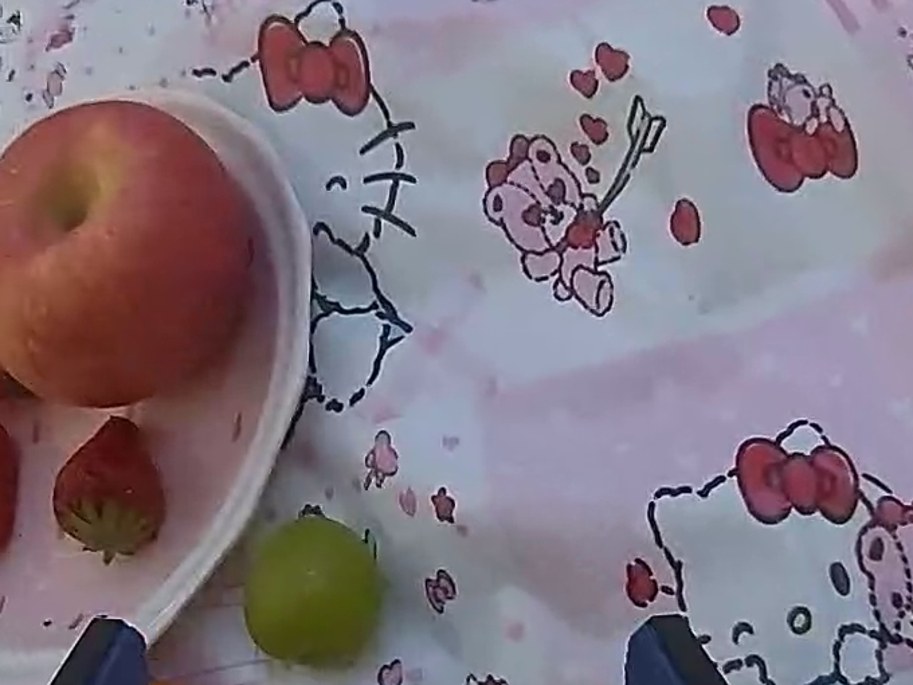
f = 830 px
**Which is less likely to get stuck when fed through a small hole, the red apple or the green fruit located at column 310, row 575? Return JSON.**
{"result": "the green fruit"}

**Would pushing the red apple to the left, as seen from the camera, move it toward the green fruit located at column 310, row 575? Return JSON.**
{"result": "no"}

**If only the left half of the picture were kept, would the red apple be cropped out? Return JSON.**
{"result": "no"}

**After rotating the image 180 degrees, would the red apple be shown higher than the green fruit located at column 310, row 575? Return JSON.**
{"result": "no"}

